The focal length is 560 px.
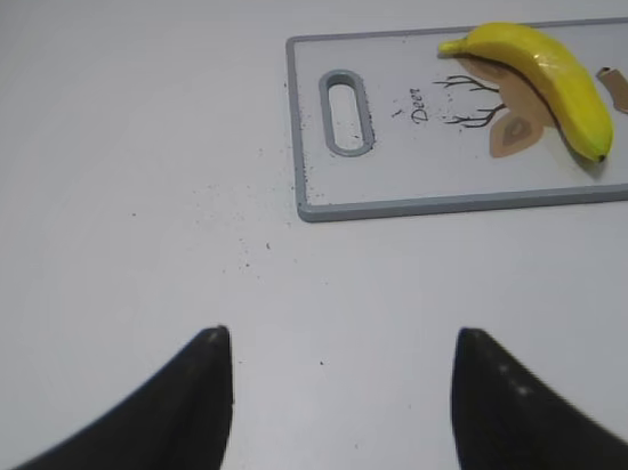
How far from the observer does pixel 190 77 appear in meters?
0.523

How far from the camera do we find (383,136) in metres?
0.458

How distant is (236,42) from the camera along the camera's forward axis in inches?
21.70

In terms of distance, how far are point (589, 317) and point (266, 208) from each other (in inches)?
9.25

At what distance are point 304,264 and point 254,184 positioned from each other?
0.284 feet

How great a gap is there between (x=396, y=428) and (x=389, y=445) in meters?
0.010

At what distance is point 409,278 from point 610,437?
0.304 m

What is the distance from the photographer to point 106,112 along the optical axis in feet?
1.635

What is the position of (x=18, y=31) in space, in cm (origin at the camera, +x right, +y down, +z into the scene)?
(-30.0, -20.8, 58.0)

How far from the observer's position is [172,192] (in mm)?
440

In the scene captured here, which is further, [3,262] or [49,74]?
[49,74]

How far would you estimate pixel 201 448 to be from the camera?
9.9 centimetres

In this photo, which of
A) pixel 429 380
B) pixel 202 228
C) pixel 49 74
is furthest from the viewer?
pixel 49 74

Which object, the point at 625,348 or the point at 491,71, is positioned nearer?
the point at 625,348

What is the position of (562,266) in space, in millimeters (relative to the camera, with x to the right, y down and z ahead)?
(170, 22, 382)

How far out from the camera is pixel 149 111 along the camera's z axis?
0.497 m

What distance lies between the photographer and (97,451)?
0.075m

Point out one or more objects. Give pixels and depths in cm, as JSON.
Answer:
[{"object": "banana", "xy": [553, 78], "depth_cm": 44.6}, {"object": "board", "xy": [352, 199], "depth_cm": 41.9}]
